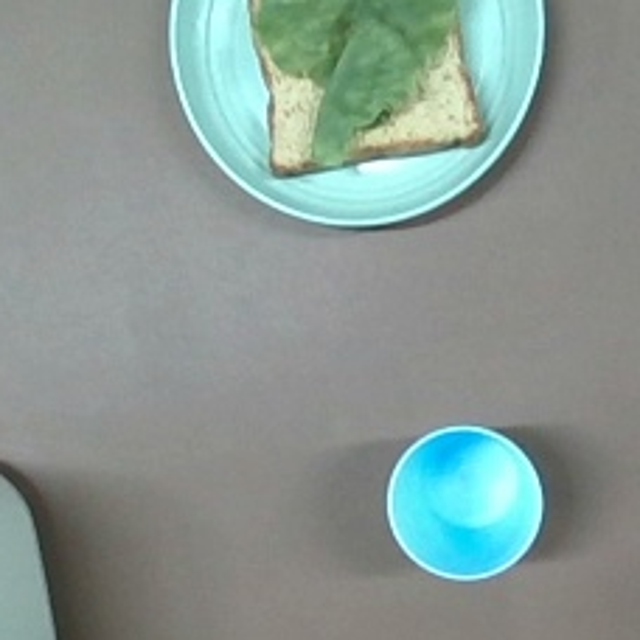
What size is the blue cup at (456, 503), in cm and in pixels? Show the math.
Real size ≈ 8.2 cm
Edge pixels: (388, 503), (543, 503)
Apparent size = 543 - 388 = 155 px
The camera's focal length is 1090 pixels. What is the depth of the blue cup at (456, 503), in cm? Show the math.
Distance from the camera = focal length · real size / apparent size = 1090 · 8.2 / 155 = 57.7 cm
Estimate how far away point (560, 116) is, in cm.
59.2
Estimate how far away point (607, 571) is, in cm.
62.4
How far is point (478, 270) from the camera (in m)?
0.607
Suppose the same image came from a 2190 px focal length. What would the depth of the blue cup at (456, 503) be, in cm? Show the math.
Distance from the camera = focal length · real size / apparent size = 2190 · 8.2 / 155 = 115.9 cm
